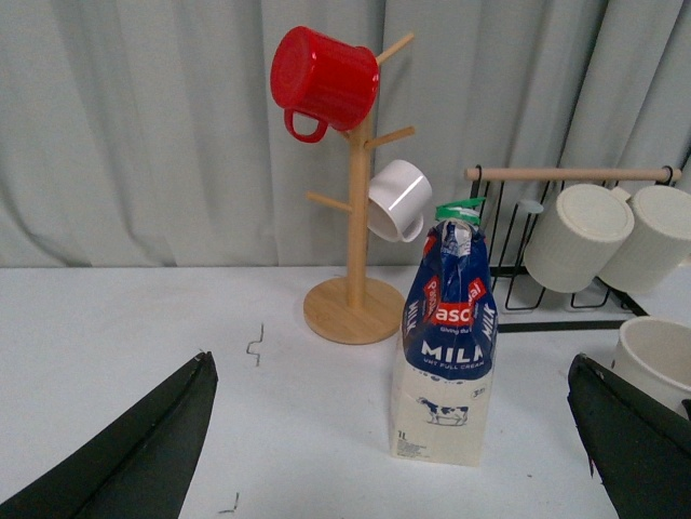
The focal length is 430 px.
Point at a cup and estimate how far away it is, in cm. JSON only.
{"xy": [325, 78], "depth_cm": 34.4}
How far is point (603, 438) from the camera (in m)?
0.087
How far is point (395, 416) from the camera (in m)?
0.348
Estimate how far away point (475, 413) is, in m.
0.317
